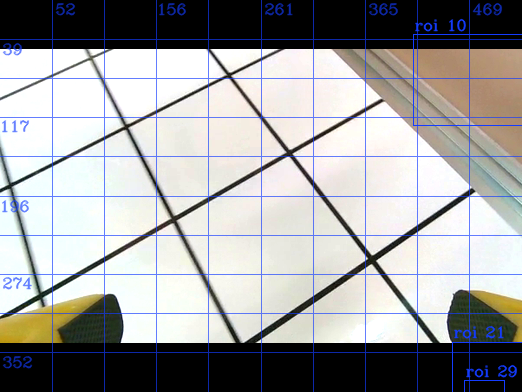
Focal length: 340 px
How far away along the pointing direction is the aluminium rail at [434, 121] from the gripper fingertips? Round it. 0.20 m
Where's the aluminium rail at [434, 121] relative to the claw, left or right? right
